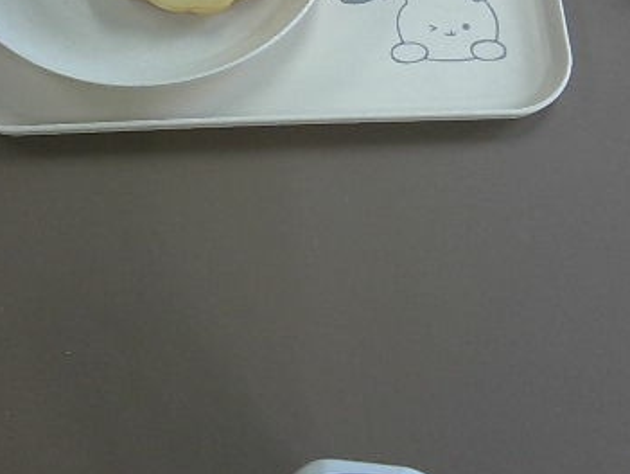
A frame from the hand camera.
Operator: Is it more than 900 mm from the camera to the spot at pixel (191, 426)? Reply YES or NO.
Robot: NO
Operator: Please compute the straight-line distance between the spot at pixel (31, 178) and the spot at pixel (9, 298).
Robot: 58 mm
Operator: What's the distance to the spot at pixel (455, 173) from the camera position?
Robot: 407 mm
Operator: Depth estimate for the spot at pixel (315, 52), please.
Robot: 417 mm
